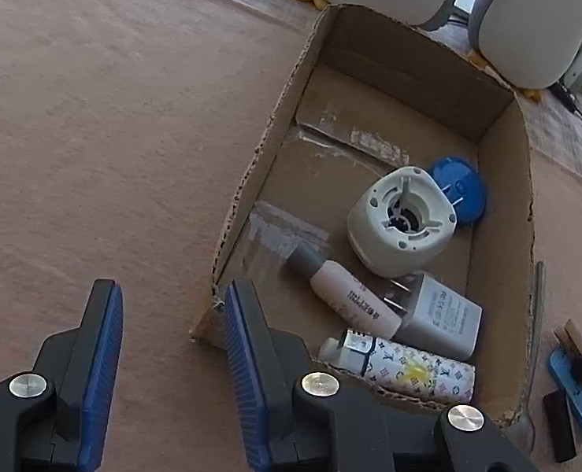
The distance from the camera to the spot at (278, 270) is 10.6 inches.
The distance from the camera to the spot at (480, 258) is 12.3 inches.
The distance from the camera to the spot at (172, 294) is 9.7 inches.
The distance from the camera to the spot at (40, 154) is 10.2 inches.
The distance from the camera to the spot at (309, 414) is 3.2 inches.
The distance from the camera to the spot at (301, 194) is 11.8 inches.
